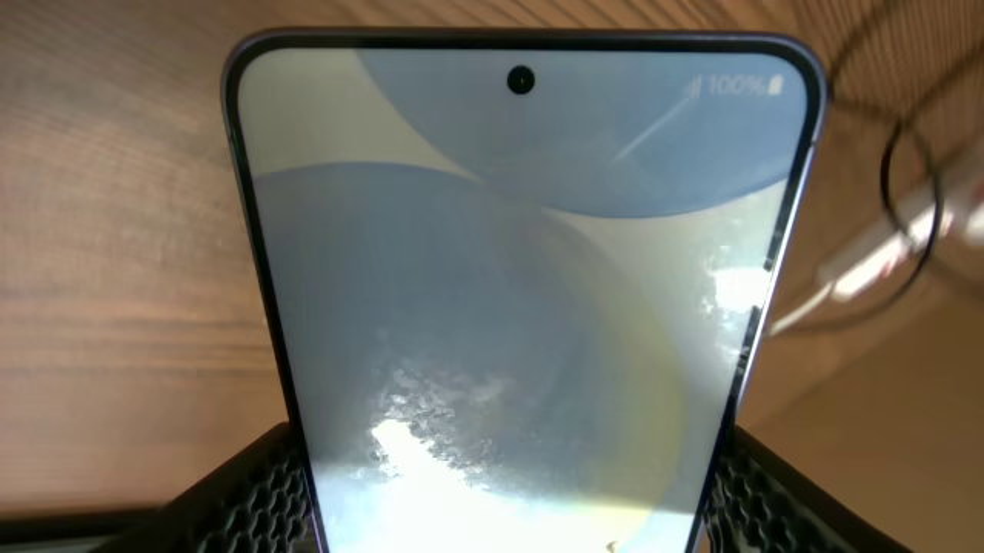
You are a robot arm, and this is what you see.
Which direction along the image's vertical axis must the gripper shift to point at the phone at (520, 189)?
Up.
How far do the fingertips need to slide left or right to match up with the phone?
0.5 centimetres to the right.
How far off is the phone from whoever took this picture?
6.7 centimetres.
